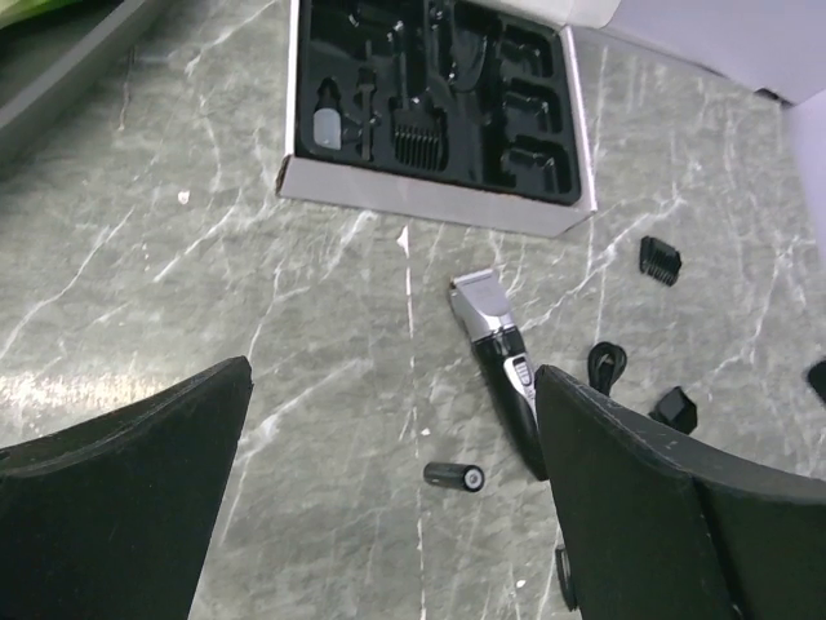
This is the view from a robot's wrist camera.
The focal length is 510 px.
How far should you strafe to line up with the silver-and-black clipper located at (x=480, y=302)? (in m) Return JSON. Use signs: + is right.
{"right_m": 0.060}

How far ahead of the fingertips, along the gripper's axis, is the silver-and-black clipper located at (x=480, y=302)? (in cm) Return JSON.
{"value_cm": 18.8}

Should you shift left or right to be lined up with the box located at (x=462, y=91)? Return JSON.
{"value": "right"}

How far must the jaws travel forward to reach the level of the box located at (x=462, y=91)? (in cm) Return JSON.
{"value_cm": 36.3}

